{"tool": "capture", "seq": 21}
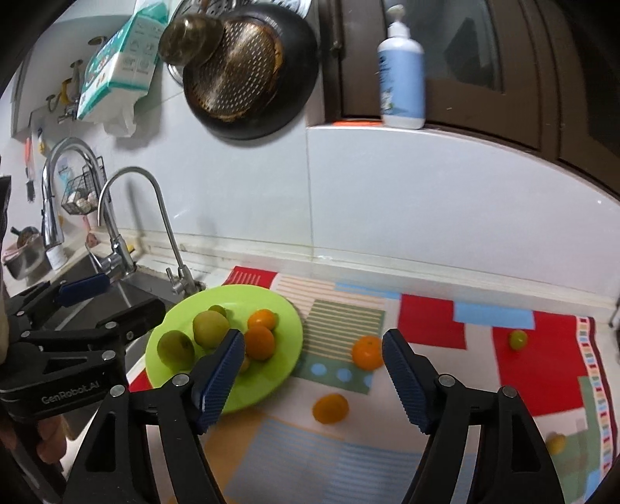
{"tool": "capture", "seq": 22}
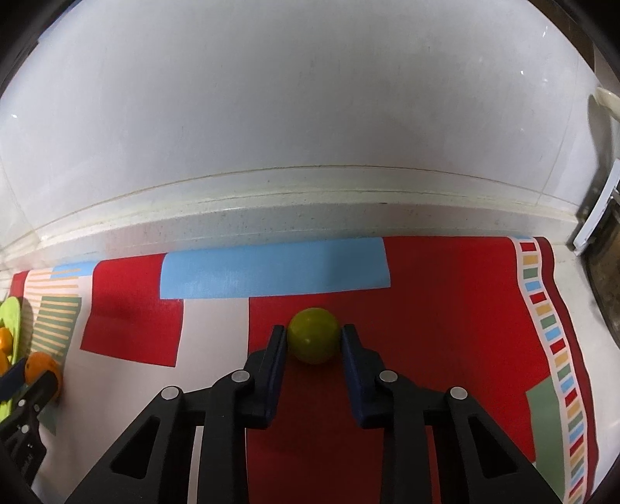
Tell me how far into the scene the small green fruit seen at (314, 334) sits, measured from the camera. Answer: 110 mm
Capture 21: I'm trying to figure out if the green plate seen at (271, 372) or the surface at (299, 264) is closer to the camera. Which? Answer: The green plate seen at (271, 372)
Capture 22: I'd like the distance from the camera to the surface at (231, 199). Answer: 147 mm
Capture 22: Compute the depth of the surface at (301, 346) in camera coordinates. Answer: 111 mm
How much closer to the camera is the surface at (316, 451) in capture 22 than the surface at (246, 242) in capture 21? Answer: 333 mm
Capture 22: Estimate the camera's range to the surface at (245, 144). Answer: 129 mm
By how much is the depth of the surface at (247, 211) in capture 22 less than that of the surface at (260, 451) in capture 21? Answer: 29 mm
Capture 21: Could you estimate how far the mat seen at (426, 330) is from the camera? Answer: 291 mm
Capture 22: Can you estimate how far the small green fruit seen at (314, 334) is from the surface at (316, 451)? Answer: 61 mm
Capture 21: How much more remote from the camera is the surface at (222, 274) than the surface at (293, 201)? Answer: 92 mm
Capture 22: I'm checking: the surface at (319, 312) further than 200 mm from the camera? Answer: No
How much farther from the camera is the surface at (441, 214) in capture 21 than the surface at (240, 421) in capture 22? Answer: 223 mm
